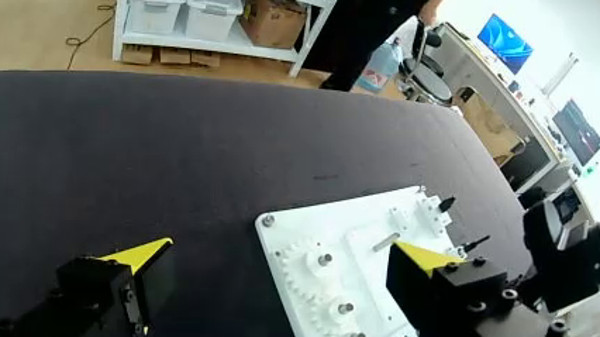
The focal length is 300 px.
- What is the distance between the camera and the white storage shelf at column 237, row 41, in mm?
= 1569
